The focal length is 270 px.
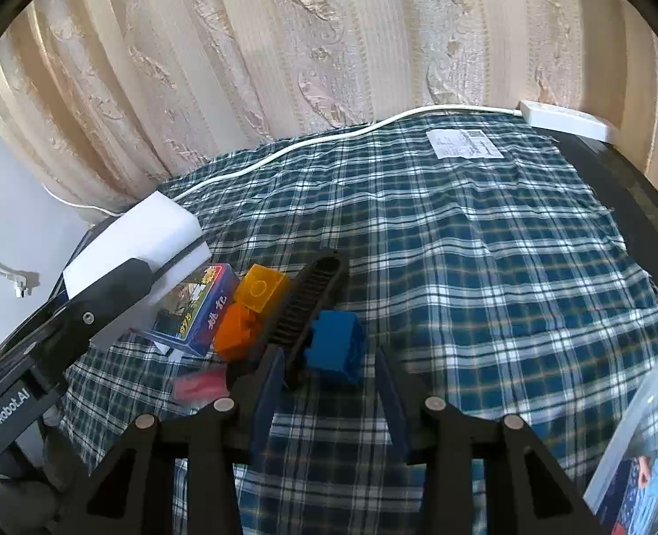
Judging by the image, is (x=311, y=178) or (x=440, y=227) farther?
(x=311, y=178)

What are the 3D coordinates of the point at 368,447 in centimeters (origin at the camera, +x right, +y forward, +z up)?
(2.0, 11.6, -9.1)

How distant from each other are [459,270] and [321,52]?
12.40 inches

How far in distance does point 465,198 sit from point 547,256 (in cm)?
8.5

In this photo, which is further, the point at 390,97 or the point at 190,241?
the point at 390,97

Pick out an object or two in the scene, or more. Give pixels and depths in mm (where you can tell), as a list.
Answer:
- paper label [463, 143]: 268 mm
- blue brick [336, 346]: 128 mm
- blue card box [200, 308]: 146 mm
- black comb-like strip [312, 299]: 157 mm
- orange brick [238, 326]: 155 mm
- clear plastic tub [646, 446]

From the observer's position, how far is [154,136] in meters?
0.37

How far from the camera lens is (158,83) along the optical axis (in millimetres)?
287

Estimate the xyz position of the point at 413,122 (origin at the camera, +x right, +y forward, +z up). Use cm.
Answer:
(11.5, 32.8, 20.2)

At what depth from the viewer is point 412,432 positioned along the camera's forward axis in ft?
0.19

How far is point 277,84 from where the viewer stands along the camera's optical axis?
31.6 cm

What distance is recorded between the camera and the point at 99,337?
88 mm

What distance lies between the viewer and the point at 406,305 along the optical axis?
0.16 metres

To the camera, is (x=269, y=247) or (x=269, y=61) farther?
(x=269, y=61)

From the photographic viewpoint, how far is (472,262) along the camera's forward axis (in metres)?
0.17

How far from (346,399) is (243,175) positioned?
31.9 centimetres

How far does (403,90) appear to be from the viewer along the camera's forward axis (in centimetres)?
30.5

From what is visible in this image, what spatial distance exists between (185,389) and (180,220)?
4.27 inches
